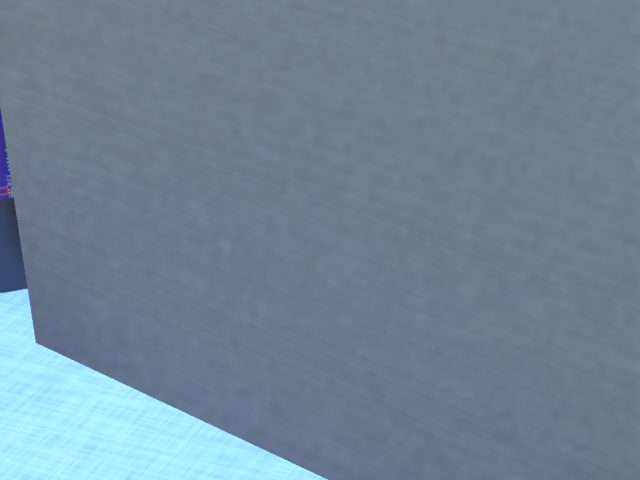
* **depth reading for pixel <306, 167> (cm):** 45
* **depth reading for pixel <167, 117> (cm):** 48
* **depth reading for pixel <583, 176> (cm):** 38
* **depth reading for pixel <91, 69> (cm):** 50
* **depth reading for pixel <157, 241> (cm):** 51
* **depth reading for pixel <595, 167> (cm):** 38
